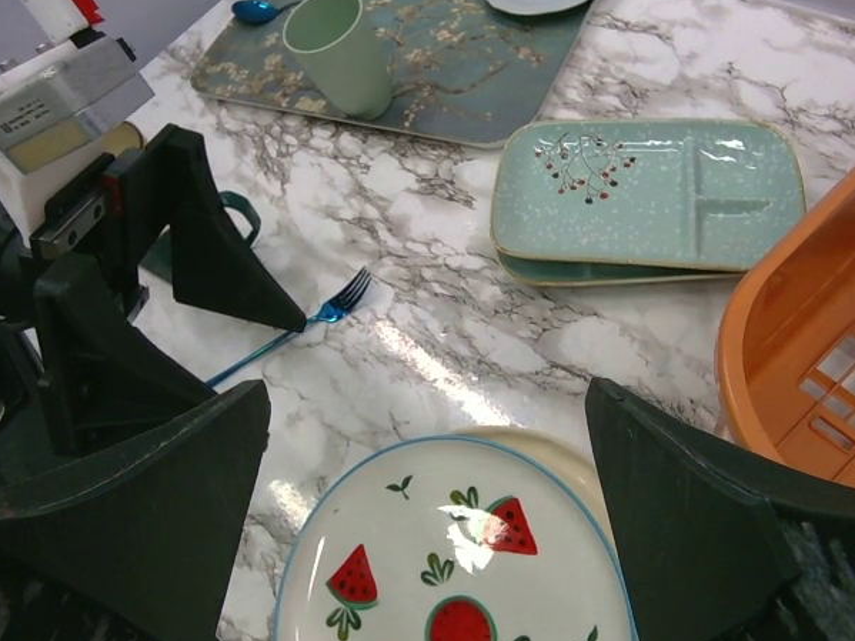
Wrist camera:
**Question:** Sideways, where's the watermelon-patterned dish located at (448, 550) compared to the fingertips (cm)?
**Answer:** 0.7 cm right

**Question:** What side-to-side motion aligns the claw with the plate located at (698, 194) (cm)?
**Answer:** 19.6 cm right

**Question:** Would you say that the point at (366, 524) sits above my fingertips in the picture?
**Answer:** no

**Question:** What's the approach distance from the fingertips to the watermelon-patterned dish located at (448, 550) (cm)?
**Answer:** about 2.5 cm

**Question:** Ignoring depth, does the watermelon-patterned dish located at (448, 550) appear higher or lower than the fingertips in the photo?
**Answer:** lower

